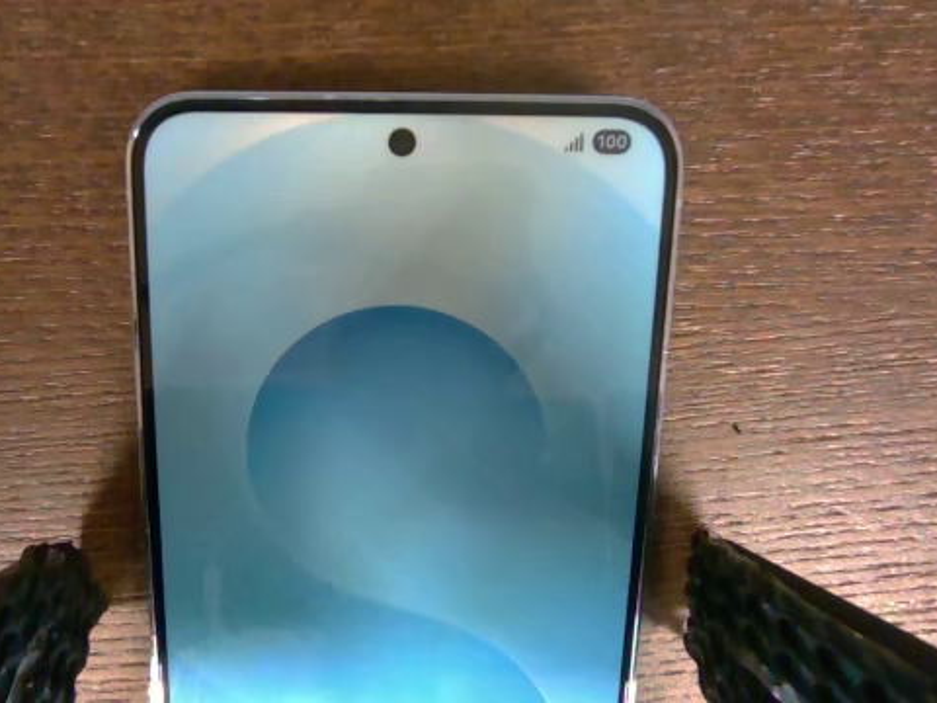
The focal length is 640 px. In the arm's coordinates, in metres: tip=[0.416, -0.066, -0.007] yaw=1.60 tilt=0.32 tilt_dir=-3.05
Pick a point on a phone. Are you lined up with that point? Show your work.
Phone: at (401, 245)
Going straight down, the gripper lands at: (389, 576)
Error right in the picture ≈ 0.001 m
Error up in the picture ≈ 0.049 m
Picture right, in the arm's axes = (cos(yaw), sin(yaw)) = (cos(1.60), sin(1.60)) = (-0.029, 1.000)
Picture up, in the arm's axes = (-sin(yaw), cos(yaw)) = (-1.000, -0.029)
Move = error right * picture right + error up * picture up = 0.001 * (-0.029, 1.000) + 0.049 * (-1.000, -0.029) = (-0.049, 0.000) m
Target = tip + move = (0.416, -0.066) + (-0.049, 0.000) = (0.367, -0.066) m
Length of the move = sqrt((-0.049)^2 + 0.000^2) = 0.049 m
Lined up (within 0.02 m)? 0.049 >= 0.02, so no
